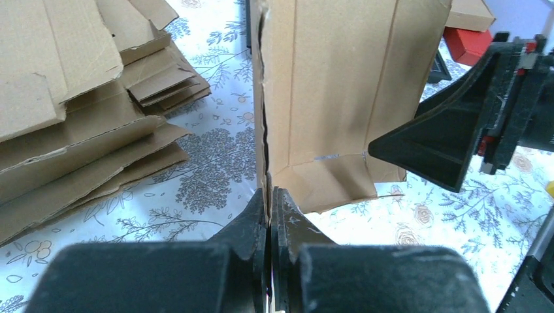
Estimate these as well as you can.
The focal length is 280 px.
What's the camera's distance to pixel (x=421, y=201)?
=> 13.0 in
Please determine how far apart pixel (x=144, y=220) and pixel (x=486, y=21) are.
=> 24.3 in
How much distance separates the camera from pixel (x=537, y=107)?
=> 7.3 in
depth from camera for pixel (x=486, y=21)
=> 19.3 in
